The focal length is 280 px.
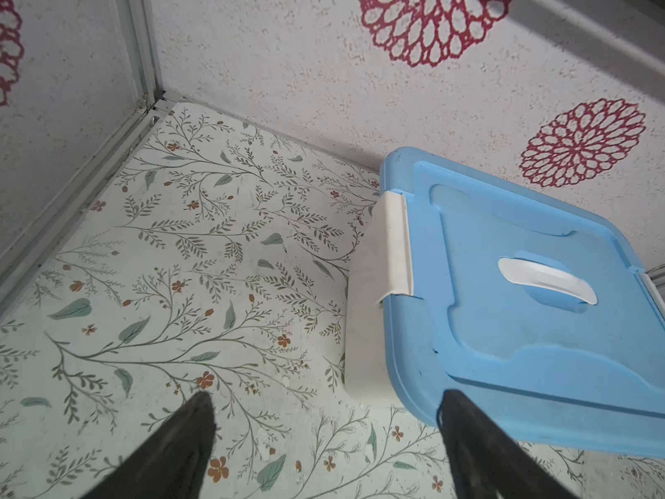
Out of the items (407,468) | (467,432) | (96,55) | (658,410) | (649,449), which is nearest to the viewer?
(467,432)

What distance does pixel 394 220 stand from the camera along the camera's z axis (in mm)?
236

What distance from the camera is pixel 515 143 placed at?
0.505 m

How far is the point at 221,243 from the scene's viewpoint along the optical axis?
0.374 meters

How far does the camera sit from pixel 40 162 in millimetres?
346

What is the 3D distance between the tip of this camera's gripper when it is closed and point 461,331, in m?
0.144

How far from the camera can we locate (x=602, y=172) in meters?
0.529

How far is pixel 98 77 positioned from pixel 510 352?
0.591 meters

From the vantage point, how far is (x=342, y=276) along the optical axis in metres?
0.408

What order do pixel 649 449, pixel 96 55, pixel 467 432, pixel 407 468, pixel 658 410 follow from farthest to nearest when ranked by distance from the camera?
pixel 96 55 > pixel 407 468 > pixel 658 410 > pixel 649 449 > pixel 467 432

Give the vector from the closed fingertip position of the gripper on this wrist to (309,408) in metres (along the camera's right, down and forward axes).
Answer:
(-0.024, 0.115, 0.217)

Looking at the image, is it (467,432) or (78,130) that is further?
(78,130)

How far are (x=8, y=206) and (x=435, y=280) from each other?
18.60 inches

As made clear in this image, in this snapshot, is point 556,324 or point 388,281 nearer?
point 388,281

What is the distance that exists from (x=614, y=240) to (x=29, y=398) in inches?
24.75

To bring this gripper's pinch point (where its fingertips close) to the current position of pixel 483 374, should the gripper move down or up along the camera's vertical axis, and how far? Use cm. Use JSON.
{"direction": "down", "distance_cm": 3.0}

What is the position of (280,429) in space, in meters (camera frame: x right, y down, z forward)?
(-0.054, 0.176, 0.294)

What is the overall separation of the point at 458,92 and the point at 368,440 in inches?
19.17

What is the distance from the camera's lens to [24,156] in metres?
0.324

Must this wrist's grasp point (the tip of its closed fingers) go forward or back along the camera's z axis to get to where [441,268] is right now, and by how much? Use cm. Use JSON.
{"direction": "forward", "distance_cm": 13.3}

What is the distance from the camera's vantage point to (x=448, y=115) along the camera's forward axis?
19.00 inches

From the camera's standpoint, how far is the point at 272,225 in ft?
1.358

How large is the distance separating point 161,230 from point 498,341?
0.383 meters

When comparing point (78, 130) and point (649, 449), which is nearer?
point (649, 449)

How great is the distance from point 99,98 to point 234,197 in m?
0.242

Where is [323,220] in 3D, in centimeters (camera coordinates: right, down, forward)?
(-1.6, -4.4, 45.0)

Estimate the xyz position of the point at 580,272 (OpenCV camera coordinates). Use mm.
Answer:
(254, 22, 286)
